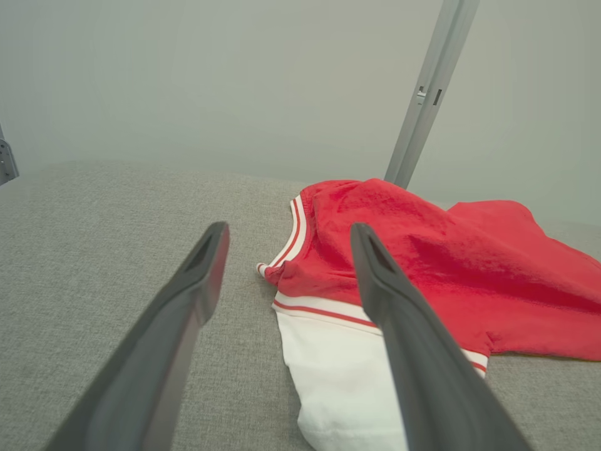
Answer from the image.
Which one's further back, the surface at (337, 277) or the surface at (298, 80)? surface at (298, 80)
What distance is the surface at (407, 316) from the camera at (cm)? 7.3
is the camera less than 10 cm away from the surface at (12, 280)
Write 1 for yes and 0 for no. 0
How much distance separates the camera from the surface at (500, 195) (cm)? 84.9
Compare the depth of the surface at (424, 242) and the surface at (263, 424). Which is farther? surface at (424, 242)
Kindly provide the distance between the surface at (263, 424) and the surface at (424, 242). Give it in cm. 19.4
I'd like to know the distance between the surface at (298, 80) and the surface at (407, 316). Give it in cm. 67.5
